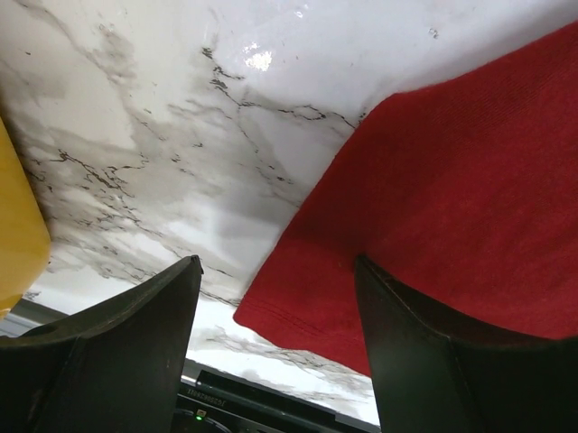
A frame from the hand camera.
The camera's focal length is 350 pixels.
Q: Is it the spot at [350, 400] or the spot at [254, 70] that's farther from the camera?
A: The spot at [350, 400]
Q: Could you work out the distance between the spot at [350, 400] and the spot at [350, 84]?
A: 20.5 centimetres
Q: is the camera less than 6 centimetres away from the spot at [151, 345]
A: No
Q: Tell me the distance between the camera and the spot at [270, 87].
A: 11.3 centimetres
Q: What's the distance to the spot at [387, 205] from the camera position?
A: 12.8 centimetres
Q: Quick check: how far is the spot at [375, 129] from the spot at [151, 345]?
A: 9.3 centimetres
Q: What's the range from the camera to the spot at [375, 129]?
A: 11.2 centimetres
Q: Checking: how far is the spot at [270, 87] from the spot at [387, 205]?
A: 5.8 centimetres
